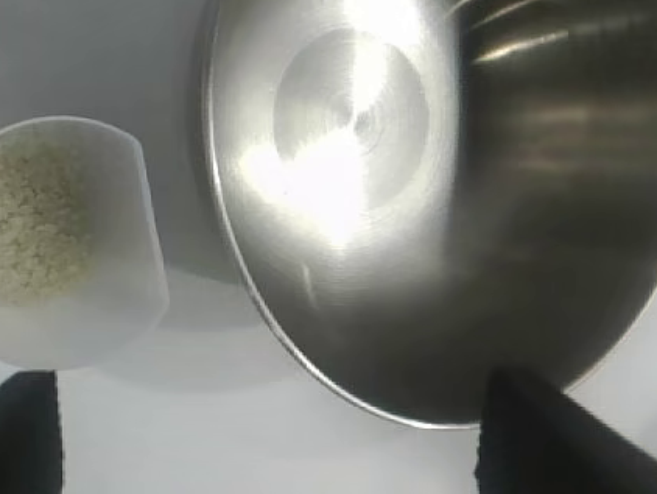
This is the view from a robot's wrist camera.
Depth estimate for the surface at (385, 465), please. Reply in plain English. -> The distance between the lens and the surface at (385, 465) is 0.399 m.
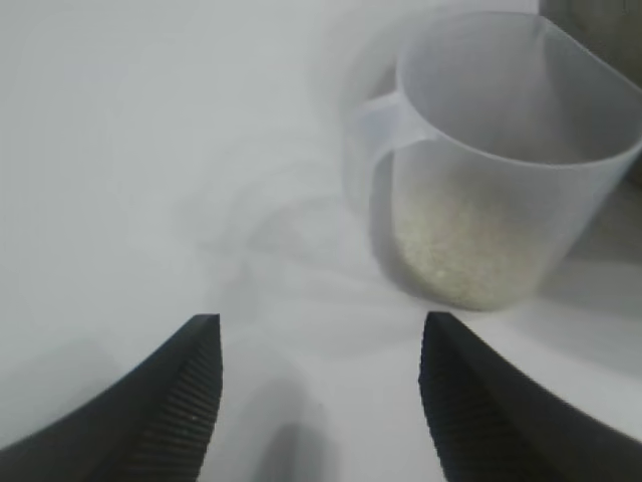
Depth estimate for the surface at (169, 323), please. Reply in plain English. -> The distance between the lens and the surface at (169, 323) is 0.193 m.
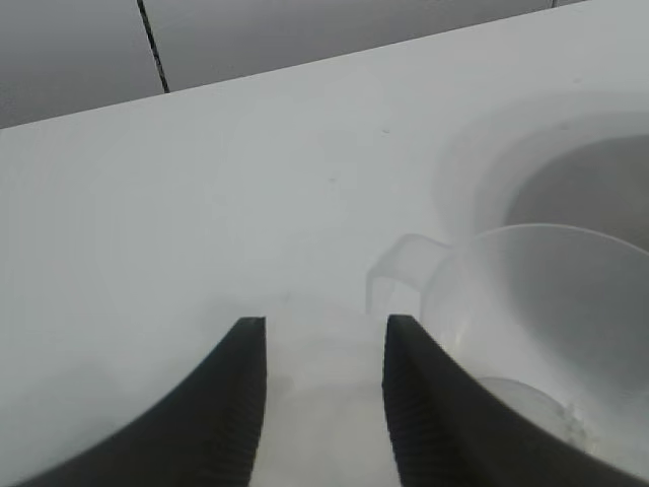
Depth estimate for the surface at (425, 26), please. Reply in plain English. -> The distance between the lens and the surface at (425, 26) is 0.523 m.
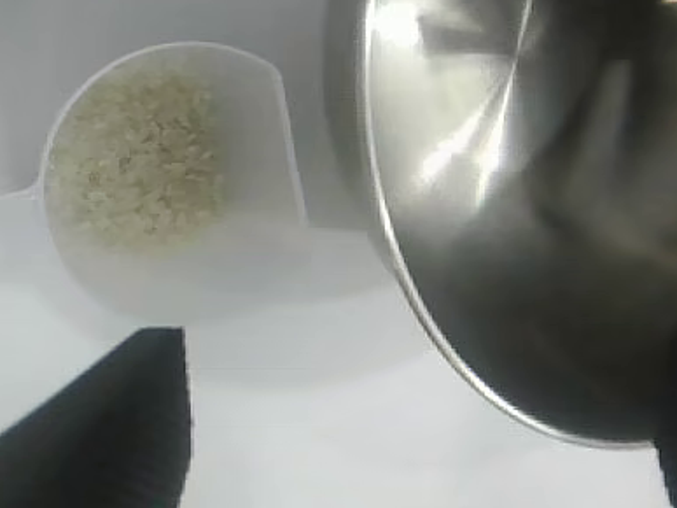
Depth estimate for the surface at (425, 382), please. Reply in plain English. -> The distance between the lens and the surface at (425, 382) is 0.366 m.
